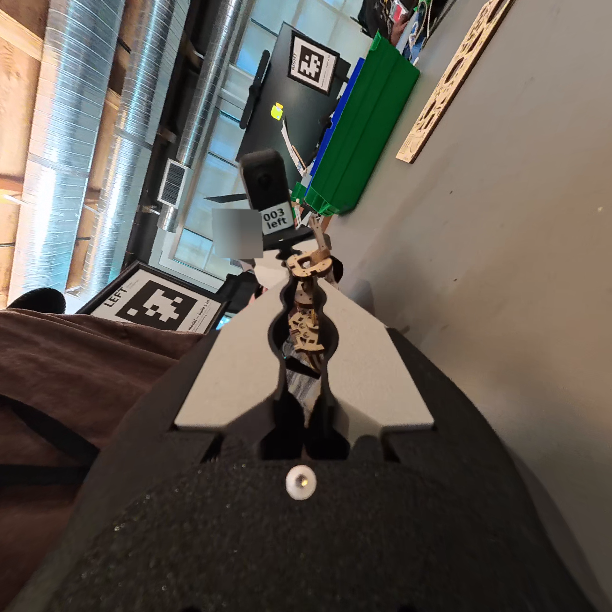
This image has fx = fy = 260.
[request] Determine whether the spot at (69,312) or the spot at (37,44) is closer to the camera.
[reply] The spot at (37,44).
[request] Depth to the spot at (27,349), please.
[reply] 0.3 metres.
[request] The spot at (265,37) vs the spot at (360,12): is the first one farther from the camera?
[reply] Yep.
[request] From the camera, how far is the spot at (204,101)?
[reply] 3.9 metres.
